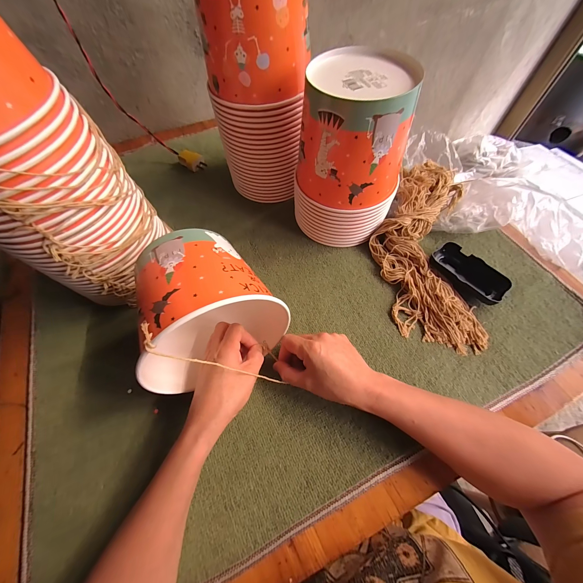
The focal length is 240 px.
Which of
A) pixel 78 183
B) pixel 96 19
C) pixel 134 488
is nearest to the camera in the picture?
pixel 78 183

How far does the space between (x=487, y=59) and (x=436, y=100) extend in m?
0.192

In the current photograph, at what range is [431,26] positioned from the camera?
712 millimetres

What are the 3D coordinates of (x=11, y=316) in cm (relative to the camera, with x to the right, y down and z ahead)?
(-44.4, 4.0, 38.8)

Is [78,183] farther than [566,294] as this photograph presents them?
No

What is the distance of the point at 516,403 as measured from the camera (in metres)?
0.311

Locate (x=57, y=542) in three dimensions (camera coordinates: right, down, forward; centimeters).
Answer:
(-24.9, 26.7, 26.0)

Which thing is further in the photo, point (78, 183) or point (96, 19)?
point (96, 19)

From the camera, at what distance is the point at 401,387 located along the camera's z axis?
28.0 centimetres

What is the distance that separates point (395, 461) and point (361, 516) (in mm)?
68

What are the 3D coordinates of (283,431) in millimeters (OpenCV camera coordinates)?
(-10, 173, 302)

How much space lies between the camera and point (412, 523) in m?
0.343

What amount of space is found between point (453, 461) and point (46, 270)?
513 mm

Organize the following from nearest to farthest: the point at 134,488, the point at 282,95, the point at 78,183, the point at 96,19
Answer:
the point at 78,183
the point at 134,488
the point at 282,95
the point at 96,19

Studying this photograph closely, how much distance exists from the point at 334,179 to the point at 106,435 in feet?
1.434

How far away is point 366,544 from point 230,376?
250mm

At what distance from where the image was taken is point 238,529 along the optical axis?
261mm

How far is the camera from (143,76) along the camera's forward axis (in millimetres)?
539

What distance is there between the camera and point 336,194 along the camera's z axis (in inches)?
13.44

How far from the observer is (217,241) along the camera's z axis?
29.6 centimetres

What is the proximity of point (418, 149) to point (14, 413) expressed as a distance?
2.539 ft

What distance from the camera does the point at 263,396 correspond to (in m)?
0.322

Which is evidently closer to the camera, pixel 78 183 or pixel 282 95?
pixel 78 183
